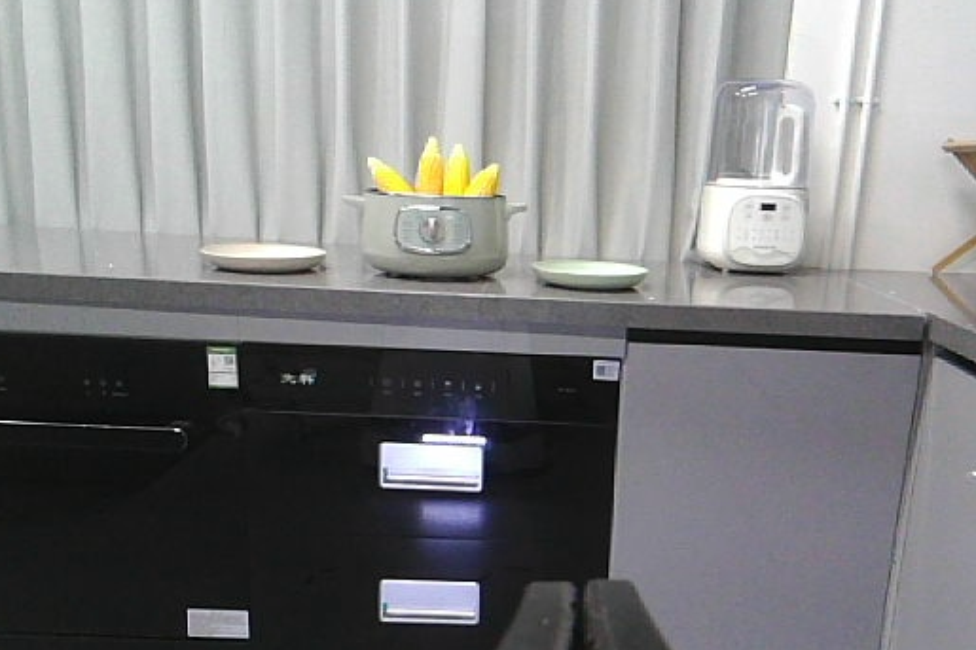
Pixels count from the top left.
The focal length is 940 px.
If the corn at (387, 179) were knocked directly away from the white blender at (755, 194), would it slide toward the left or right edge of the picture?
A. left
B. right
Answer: A
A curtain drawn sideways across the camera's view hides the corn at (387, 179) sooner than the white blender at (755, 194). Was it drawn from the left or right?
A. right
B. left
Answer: B
